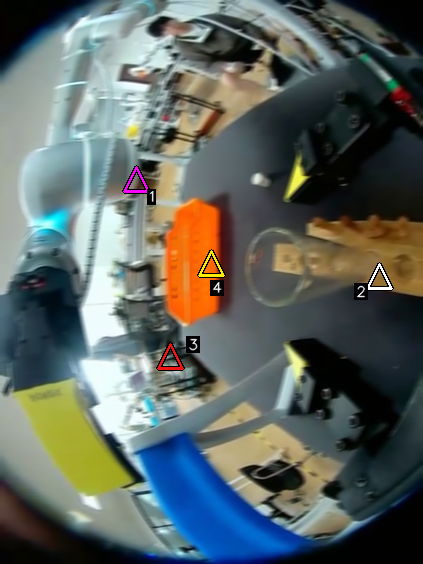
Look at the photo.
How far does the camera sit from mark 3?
241.3 cm
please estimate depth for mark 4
43.4 cm
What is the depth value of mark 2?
15.7 cm
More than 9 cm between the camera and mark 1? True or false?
True
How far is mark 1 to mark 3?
262.5 cm
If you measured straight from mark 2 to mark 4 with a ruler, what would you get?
34.4 cm
